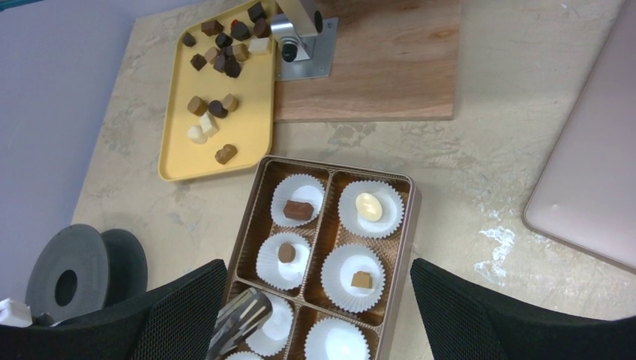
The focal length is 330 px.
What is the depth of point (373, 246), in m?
0.382
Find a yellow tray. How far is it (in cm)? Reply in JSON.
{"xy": [186, 157], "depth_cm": 53.8}
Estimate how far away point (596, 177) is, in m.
0.315
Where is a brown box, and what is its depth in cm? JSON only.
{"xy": [325, 234], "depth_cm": 38.7}
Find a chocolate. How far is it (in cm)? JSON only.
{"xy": [297, 210], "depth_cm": 42.2}
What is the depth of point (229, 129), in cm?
51.4
